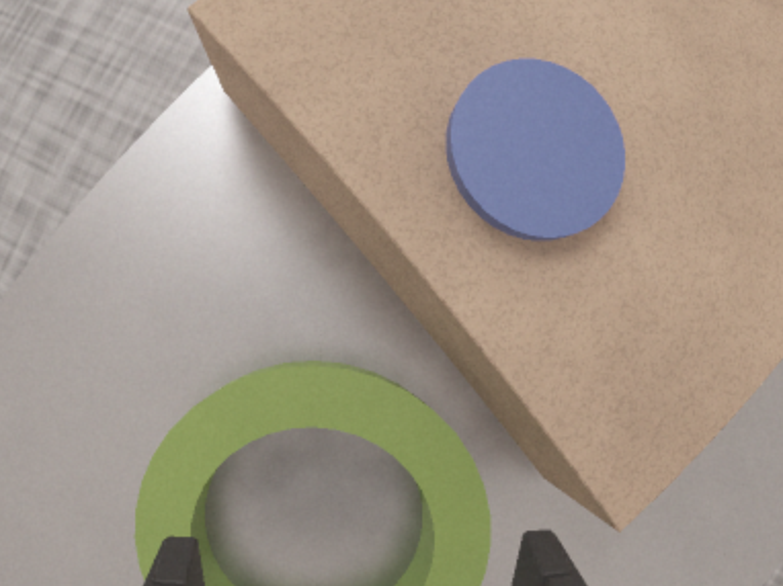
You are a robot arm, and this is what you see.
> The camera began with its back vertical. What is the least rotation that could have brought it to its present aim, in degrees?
roughly 83°
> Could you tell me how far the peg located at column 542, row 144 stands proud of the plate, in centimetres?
roughly 0.7 cm
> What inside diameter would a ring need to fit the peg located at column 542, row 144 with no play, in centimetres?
roughly 4.5 cm
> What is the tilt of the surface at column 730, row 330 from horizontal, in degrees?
roughly 0°
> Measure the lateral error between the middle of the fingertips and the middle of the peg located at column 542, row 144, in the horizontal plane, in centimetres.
roughly 11.3 cm
